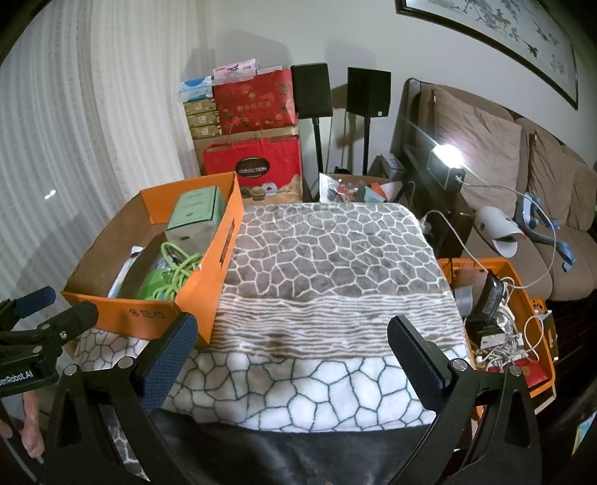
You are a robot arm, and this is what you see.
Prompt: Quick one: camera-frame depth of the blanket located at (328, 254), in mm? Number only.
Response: 361

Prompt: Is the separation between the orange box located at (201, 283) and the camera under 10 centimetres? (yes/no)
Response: no

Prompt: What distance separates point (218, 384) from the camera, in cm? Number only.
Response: 21.0

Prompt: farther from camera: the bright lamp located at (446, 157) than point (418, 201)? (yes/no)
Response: no

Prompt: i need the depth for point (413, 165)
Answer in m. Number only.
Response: 0.780

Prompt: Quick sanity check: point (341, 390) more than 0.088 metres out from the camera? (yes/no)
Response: yes

